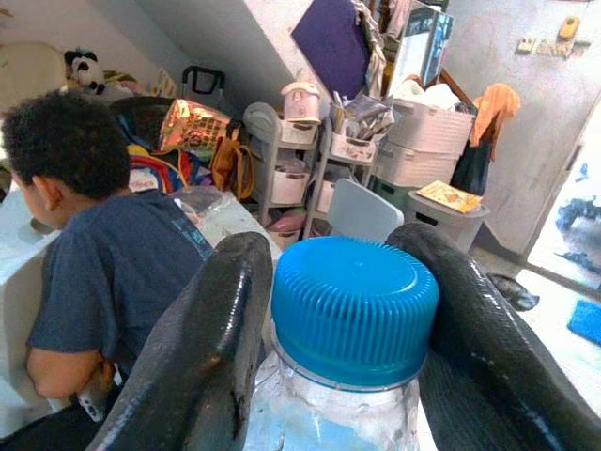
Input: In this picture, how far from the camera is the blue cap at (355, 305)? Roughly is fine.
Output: Around 0.07 m.
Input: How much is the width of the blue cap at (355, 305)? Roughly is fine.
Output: Around 0.03 m.
